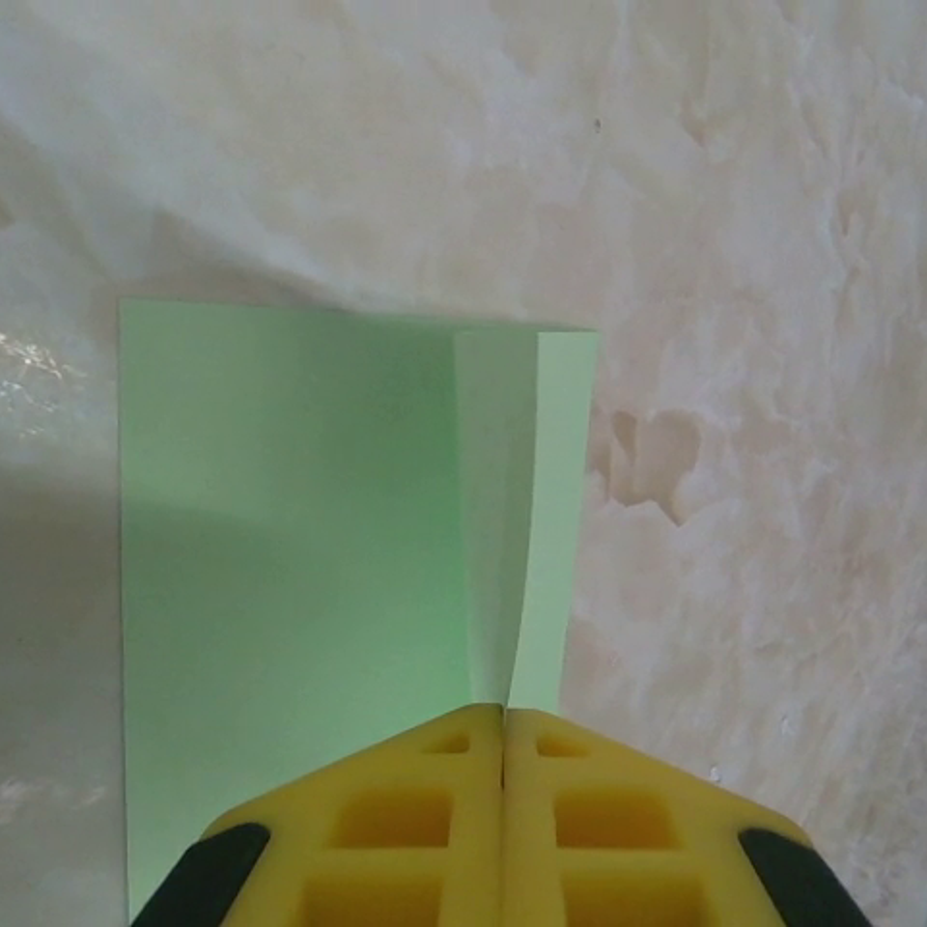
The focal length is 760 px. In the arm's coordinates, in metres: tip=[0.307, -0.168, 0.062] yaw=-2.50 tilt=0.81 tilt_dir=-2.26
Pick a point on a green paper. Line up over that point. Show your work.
Green paper: pixel (352, 487)
Where the gripper would land: (302, 624)
Offset right in the image ≈ 0.011 m
Offset up in the image ≈ 0.021 m
Image right, in the arm's axes = (cos(yaw), sin(yaw)) = (cos(-2.50), sin(-2.50)) = (-0.801, -0.598)
Image up, in the arm's axes = (-sin(yaw), cos(yaw)) = (0.598, -0.801)
Move = offset right × image right + offset up × image up = 0.011 × (-0.801, -0.598) + 0.021 × (0.598, -0.801) = (0.004, -0.023) m
New position = tip + move = (0.307, -0.168) + (0.004, -0.023) = (0.311, -0.191) m
Length of the move = √(0.004² + (-0.023)²) = 0.023 m
Lined up before moving (within 0.02 m)? 0.023 ≥ 0.02, so no
